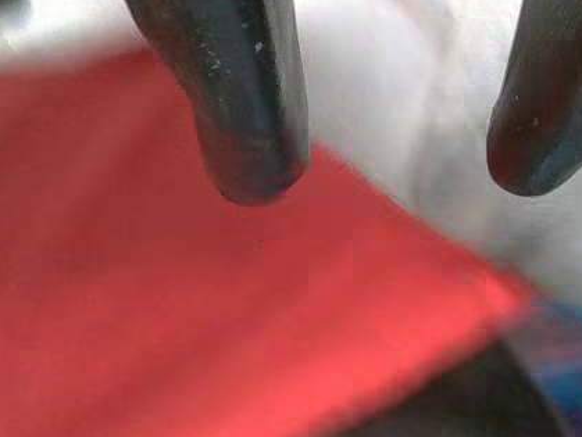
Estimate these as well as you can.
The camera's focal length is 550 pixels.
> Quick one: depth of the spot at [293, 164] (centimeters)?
8.9 centimeters
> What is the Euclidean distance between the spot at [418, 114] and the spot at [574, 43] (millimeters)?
686 millimeters
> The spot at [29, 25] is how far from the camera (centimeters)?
65.3 centimeters
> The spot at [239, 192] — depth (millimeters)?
91 millimeters
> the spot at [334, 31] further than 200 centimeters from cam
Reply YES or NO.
NO
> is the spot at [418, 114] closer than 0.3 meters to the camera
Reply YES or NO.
NO
